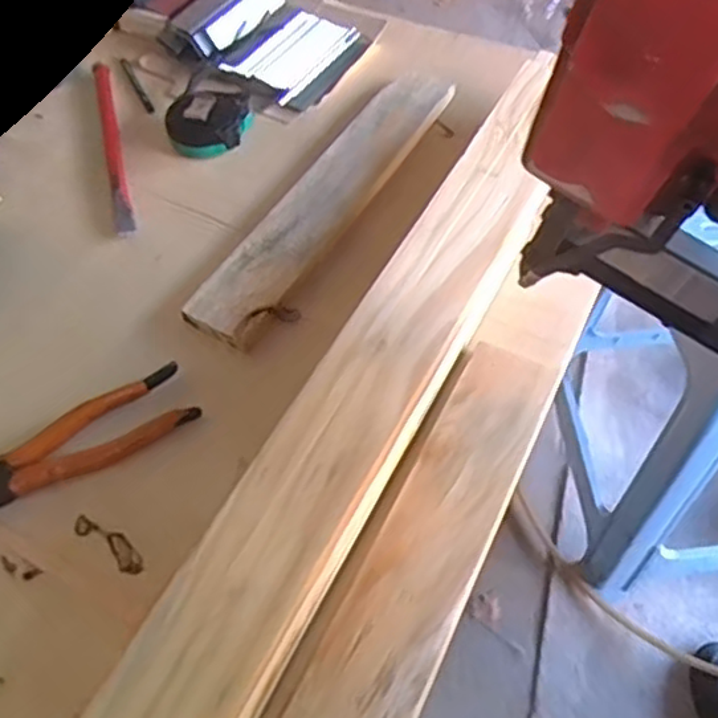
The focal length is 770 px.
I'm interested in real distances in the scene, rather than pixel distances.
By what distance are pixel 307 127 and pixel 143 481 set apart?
369mm

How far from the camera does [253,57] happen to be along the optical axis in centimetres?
74.1

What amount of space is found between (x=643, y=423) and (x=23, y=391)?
94.2 cm

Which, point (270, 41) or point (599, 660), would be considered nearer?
point (270, 41)

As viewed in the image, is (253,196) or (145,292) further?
(253,196)

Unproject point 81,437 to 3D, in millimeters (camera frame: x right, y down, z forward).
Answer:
(-186, 53, 514)

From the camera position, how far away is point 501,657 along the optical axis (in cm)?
101.3

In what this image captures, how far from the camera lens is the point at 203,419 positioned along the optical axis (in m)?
0.532

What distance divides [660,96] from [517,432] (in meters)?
0.258

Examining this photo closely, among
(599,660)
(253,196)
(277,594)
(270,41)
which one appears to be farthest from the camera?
(599,660)

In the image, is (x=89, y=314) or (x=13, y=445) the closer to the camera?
(x=13, y=445)

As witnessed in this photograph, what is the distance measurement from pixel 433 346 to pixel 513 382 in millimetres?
71

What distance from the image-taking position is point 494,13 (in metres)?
1.736

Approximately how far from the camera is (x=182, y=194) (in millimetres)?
661

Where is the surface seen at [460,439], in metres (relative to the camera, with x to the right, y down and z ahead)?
(0.065, 0.051, 0.491)

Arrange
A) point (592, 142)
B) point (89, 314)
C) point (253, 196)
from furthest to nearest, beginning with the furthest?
point (253, 196), point (89, 314), point (592, 142)

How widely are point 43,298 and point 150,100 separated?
0.844 feet

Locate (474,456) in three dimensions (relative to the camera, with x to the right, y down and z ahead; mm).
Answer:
(73, 61, 482)

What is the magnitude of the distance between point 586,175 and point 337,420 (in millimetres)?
202

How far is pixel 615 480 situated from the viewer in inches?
45.33

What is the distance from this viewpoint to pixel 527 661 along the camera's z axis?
1006 mm

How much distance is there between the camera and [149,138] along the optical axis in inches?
27.75

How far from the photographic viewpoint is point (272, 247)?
601 mm
